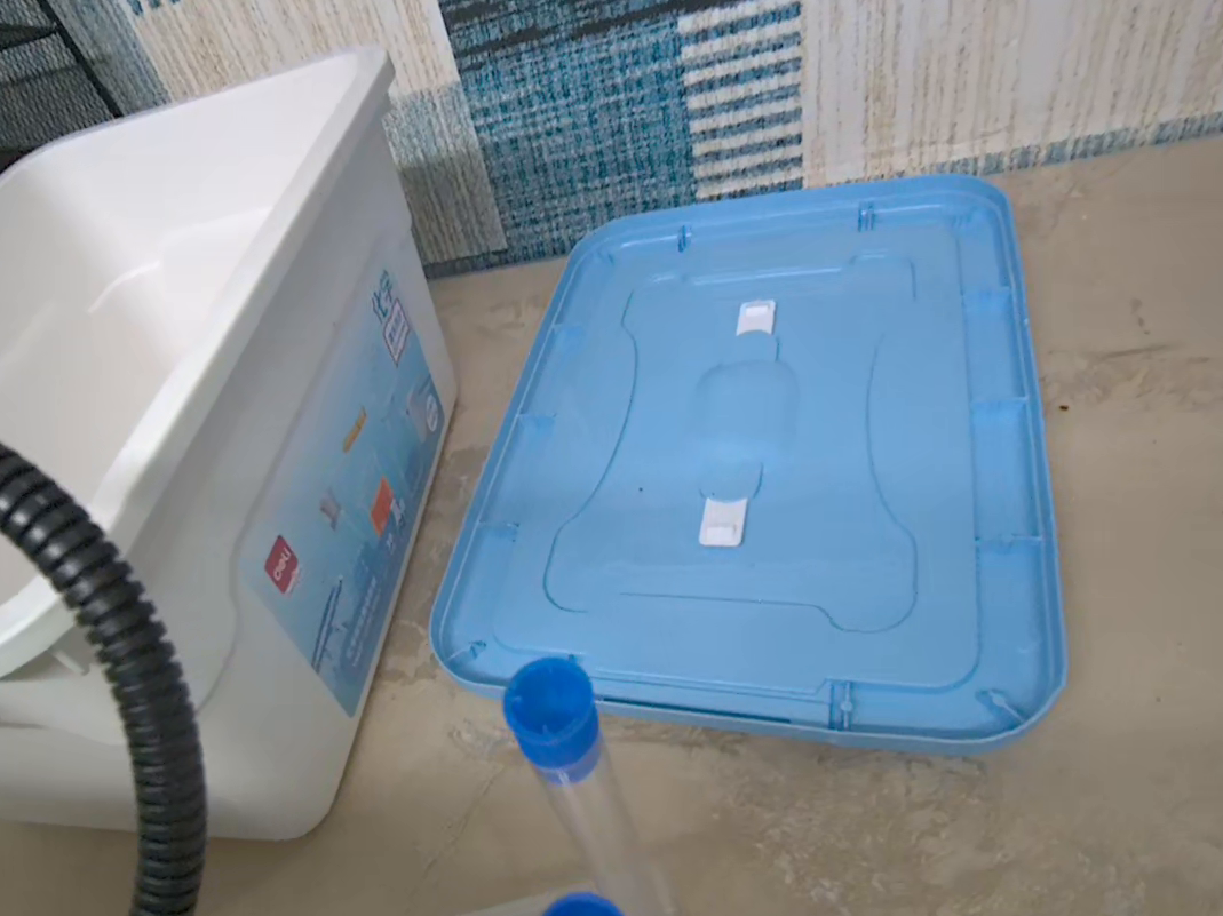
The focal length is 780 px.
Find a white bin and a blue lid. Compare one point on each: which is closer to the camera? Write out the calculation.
White bin: pixel (168, 311), depth ≈ 47.2 cm
Blue lid: pixel (763, 525), depth ≈ 34.4 cm
Comparison: 34.4 < 47.2
Answer: blue lid
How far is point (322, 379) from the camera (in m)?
0.307
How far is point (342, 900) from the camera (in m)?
0.304
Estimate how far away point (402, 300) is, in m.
0.384
